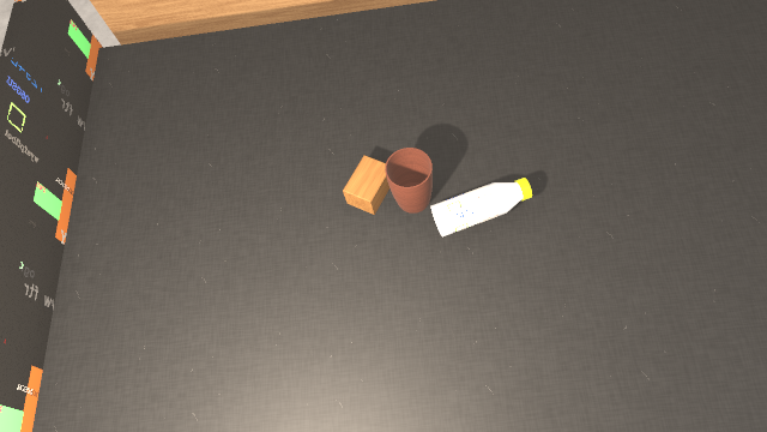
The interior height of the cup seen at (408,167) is 3.2 inches.
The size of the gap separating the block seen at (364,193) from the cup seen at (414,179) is 0.4 inches.
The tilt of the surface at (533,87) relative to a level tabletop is 0 degrees.
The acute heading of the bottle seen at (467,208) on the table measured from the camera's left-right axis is 19 degrees.
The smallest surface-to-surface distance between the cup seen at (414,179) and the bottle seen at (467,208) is 0.4 inches.
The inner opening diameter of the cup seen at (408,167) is 2.3 inches.
